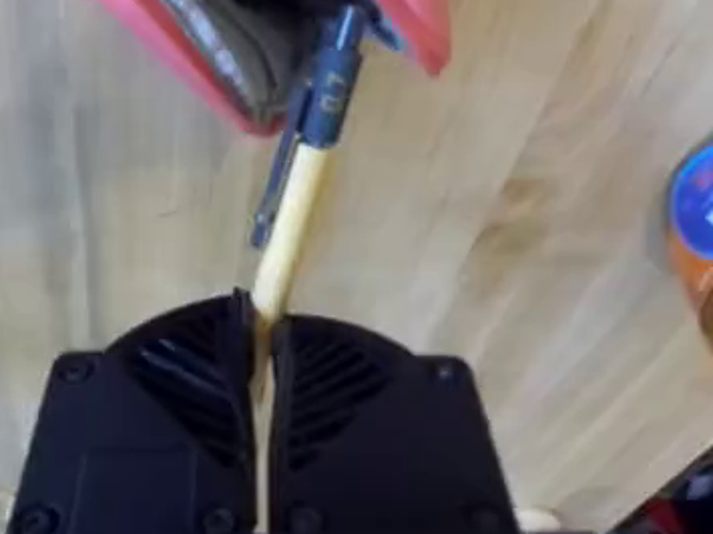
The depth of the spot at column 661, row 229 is 47 cm.
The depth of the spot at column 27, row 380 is 48 cm.
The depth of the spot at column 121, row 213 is 38 cm.
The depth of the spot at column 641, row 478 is 75 cm.
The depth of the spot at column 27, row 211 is 37 cm.
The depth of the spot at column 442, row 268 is 46 cm.
